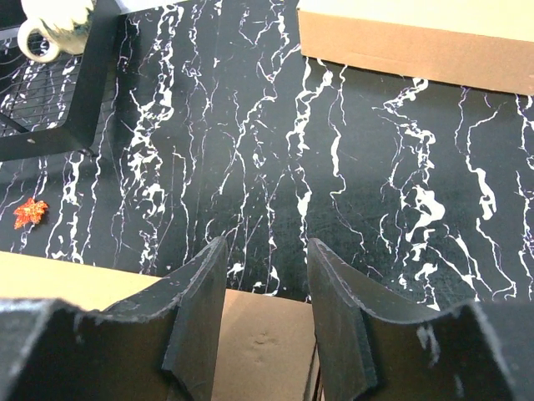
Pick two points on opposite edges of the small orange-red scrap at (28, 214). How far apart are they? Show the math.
True span ≈ 4.8 cm
Endpoints: (14, 226), (44, 202)
Span in the image = √((44 − 14)² + (226 − 202)²) = 38 px
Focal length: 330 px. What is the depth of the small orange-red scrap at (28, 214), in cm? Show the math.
Depth = focal length × true span ÷ span in the image = 330 × 4.8 ÷ 38 = 41.7 cm
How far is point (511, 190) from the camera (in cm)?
30.9
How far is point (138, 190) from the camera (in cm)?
41.4
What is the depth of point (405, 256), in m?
0.314
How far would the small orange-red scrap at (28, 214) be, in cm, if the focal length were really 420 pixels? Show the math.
Depth = focal length × true span ÷ span in the image = 420 × 4.8 ÷ 38 = 53.1 cm
